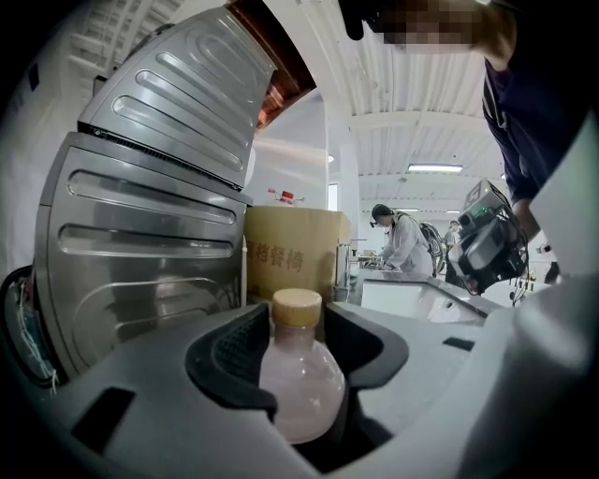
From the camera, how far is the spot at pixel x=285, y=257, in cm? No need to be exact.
60 centimetres or so.
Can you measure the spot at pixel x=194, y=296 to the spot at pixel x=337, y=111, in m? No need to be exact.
Best guess: 2.16 metres.
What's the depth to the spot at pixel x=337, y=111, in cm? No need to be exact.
Maybe 138 centimetres.
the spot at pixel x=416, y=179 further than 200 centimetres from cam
yep
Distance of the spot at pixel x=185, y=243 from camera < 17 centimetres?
nope
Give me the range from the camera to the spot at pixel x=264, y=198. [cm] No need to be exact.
Somewhere near 144 centimetres.
